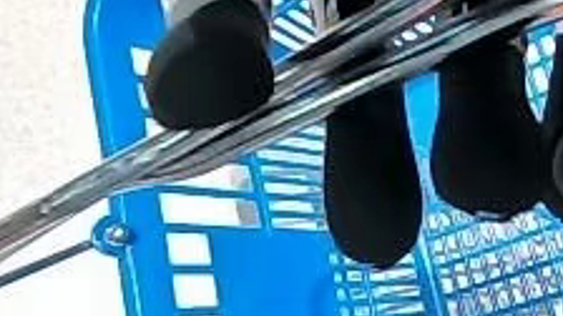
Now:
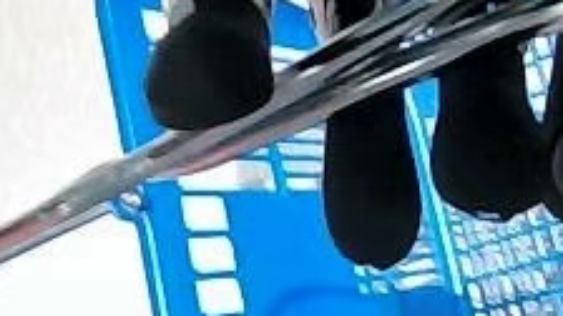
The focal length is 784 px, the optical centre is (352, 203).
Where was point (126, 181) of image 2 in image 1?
moved
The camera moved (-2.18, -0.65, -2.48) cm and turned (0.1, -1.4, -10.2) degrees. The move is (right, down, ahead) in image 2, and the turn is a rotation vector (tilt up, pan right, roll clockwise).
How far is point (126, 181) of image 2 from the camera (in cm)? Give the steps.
Match in image 1: it moved, so can't triangulate
Depth: about 13.8 cm
